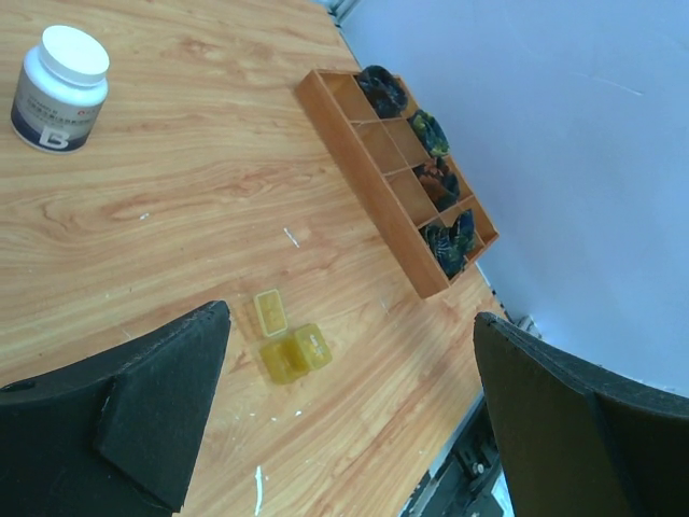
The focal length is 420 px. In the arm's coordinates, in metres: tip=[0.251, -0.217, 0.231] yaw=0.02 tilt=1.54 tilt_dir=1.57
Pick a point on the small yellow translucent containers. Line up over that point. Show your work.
Small yellow translucent containers: pixel (292, 349)
Where the gripper would land: (142, 437)
Gap right in the image: about 0.099 m
Gap up in the image: about 0.093 m
Image right, in the arm's axes = (cos(yaw), sin(yaw)) = (cos(0.02), sin(0.02)) = (1.000, 0.020)
Image up, in the arm's axes = (-sin(yaw), cos(yaw)) = (-0.020, 1.000)
Move = gap right * image right + gap up * image up = 0.099 * (1.000, 0.020) + 0.093 * (-0.020, 1.000) = (0.097, 0.095) m
New position = tip + move = (0.251, -0.217) + (0.097, 0.095) = (0.348, -0.122) m
Distance to move = sqrt(0.097^2 + 0.095^2) = 0.136 m
Lined up to begin with (within 0.02 m)? 0.136 >= 0.02, so no
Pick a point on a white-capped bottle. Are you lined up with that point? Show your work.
White-capped bottle: pixel (60, 87)
Where the gripper would land: (142, 437)
Gap right in the image: about -0.140 m
Gap up in the image: about 0.184 m
Image right, in the arm's axes = (cos(yaw), sin(yaw)) = (cos(0.02), sin(0.02)) = (1.000, 0.020)
Image up, in the arm's axes = (-sin(yaw), cos(yaw)) = (-0.020, 1.000)
Move = gap right * image right + gap up * image up = -0.140 * (1.000, 0.020) + 0.184 * (-0.020, 1.000) = (-0.144, 0.181) m
New position = tip + move = (0.251, -0.217) + (-0.144, 0.181) = (0.107, -0.036) m
Distance to move = sqrt((-0.144)^2 + 0.181^2) = 0.231 m
Lined up (within 0.02 m)? 0.231 >= 0.02, so no
